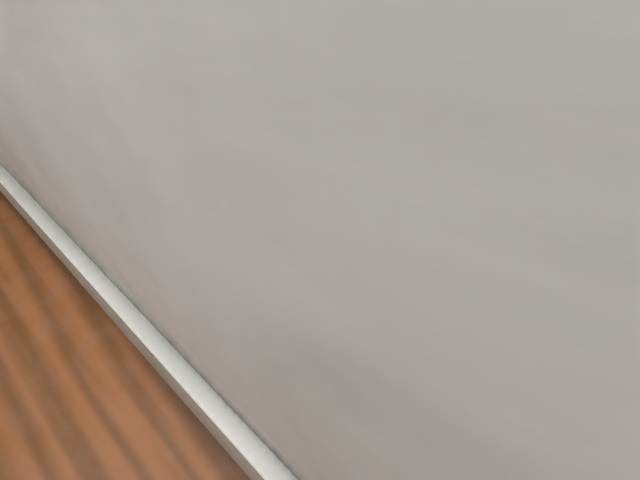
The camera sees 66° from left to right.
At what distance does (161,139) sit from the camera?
1.091ft

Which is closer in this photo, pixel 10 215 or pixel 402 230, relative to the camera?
pixel 402 230

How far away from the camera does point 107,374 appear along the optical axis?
0.82 meters

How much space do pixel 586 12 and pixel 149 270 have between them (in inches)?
21.57

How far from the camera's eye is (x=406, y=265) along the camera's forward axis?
0.21 m

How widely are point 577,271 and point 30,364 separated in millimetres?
931

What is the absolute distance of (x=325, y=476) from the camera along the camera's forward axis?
1.613 ft

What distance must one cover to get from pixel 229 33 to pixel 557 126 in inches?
5.59

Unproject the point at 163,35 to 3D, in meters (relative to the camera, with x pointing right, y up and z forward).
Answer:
(-0.080, 0.104, 0.254)

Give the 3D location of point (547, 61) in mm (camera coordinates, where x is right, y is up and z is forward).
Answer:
(55, 43, 120)

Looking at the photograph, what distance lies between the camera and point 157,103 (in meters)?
0.30

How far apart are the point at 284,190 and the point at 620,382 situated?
16.0 cm

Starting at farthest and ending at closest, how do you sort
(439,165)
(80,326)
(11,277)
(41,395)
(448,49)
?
(11,277)
(80,326)
(41,395)
(439,165)
(448,49)

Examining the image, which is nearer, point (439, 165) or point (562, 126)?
point (562, 126)

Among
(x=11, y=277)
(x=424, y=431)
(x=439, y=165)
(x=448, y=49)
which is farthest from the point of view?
(x=11, y=277)

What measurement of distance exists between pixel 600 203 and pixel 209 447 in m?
0.71

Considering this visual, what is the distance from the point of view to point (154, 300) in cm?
66.2

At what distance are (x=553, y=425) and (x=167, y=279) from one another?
1.422 ft

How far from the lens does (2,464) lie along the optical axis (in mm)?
725

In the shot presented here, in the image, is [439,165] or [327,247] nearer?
[439,165]

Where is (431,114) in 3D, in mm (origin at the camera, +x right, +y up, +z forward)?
(35, 39, 154)

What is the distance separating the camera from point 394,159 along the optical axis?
0.18m

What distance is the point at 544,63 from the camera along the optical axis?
0.12 m
